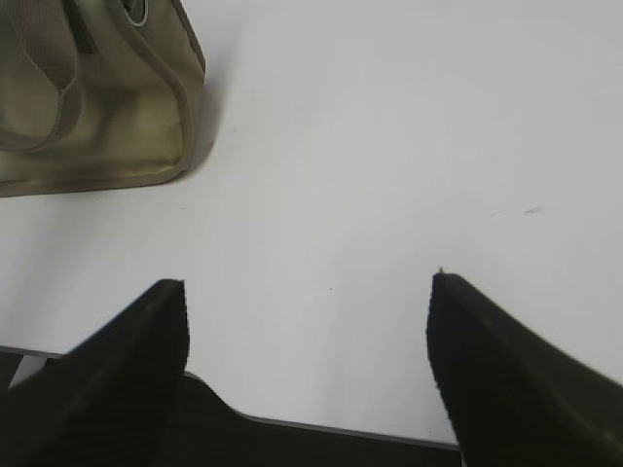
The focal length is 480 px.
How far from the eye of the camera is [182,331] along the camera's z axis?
11.7cm

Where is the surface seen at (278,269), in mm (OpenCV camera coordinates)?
(-27, 41, 367)

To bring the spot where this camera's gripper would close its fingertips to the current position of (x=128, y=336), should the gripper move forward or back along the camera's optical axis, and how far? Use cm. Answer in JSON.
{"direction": "back", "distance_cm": 3.2}

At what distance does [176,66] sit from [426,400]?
1.083 feet

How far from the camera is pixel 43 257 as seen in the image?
1.329 feet

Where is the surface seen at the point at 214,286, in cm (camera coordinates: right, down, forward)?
(-7.6, 5.4, 36.7)

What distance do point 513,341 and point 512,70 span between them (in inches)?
16.87

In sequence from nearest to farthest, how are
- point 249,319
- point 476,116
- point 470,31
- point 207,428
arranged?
1. point 207,428
2. point 249,319
3. point 476,116
4. point 470,31

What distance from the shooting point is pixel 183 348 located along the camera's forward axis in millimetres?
118

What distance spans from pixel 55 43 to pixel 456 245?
32.7 cm

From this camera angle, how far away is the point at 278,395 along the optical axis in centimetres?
31.5

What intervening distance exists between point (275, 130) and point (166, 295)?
36.0 cm

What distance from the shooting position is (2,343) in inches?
14.36

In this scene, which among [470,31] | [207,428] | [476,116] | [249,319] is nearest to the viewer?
[207,428]

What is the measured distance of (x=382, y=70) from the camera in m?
0.478

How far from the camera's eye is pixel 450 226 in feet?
1.205

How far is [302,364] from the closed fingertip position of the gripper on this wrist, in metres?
0.216

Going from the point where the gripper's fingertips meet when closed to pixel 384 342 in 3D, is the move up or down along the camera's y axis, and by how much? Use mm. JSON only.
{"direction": "down", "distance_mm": 61}

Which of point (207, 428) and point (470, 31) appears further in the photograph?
point (470, 31)

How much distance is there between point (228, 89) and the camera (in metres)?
0.494

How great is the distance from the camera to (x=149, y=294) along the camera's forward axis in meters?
0.106

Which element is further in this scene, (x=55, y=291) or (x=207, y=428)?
(x=55, y=291)

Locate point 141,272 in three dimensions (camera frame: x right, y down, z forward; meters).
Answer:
(-0.137, 0.046, 0.382)

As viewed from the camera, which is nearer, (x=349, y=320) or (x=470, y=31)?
(x=349, y=320)

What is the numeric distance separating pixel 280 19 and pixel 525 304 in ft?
1.324

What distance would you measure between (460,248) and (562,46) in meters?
0.251

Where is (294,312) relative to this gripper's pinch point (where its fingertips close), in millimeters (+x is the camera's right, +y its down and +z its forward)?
(-13, 45, 224)
